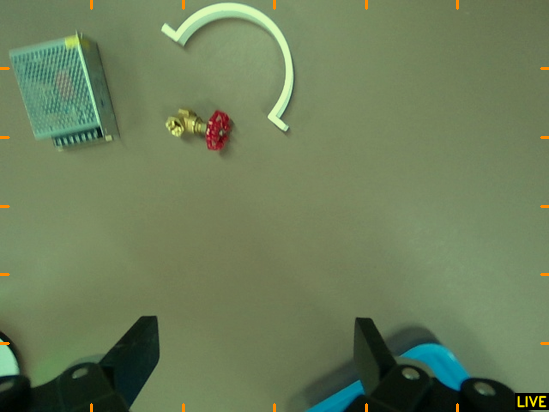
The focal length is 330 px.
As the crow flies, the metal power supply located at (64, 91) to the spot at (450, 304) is 599mm.
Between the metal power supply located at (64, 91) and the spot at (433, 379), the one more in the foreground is the spot at (433, 379).
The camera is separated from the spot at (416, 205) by 446mm.
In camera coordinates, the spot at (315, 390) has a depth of 518mm.
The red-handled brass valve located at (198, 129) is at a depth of 430mm.
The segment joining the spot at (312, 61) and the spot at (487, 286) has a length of 386mm.
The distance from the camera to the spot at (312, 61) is 423mm.
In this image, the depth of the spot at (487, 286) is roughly 458mm.
